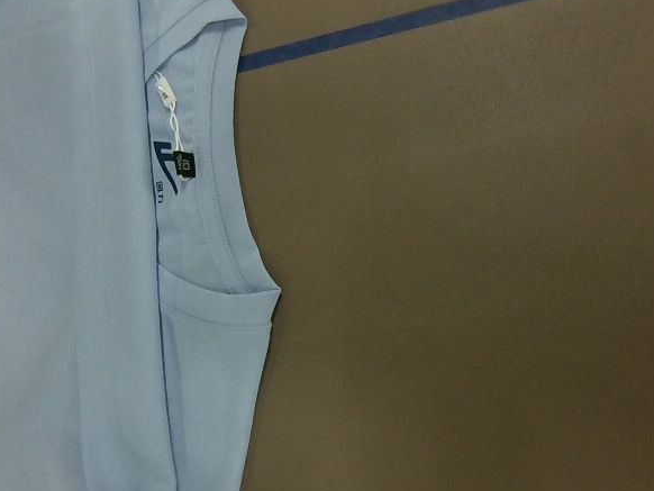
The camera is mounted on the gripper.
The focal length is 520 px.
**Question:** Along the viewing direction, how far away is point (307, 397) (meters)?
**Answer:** 0.263

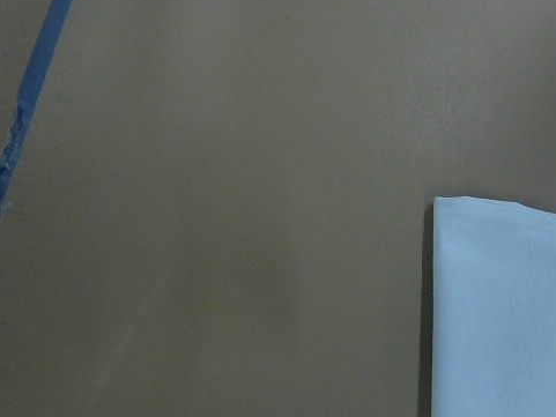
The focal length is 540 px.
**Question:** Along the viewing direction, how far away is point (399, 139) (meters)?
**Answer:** 0.293

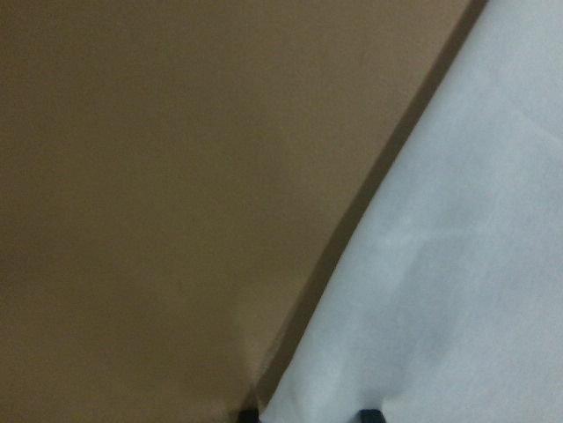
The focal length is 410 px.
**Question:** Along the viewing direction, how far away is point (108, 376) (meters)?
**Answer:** 0.143

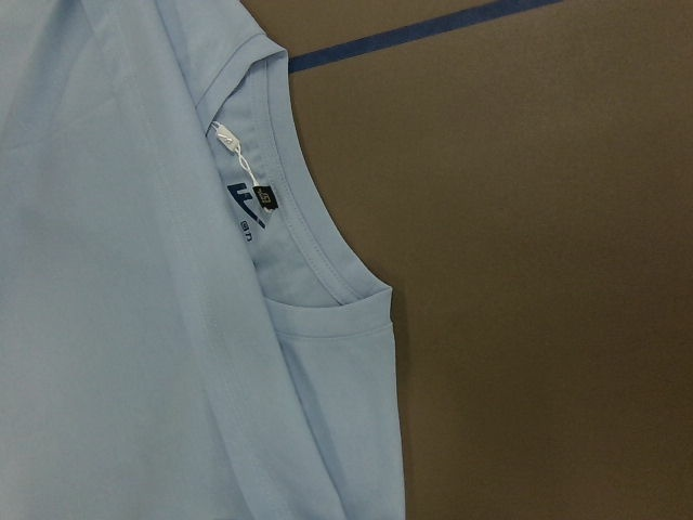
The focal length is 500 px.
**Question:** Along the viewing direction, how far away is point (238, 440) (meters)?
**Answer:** 0.283

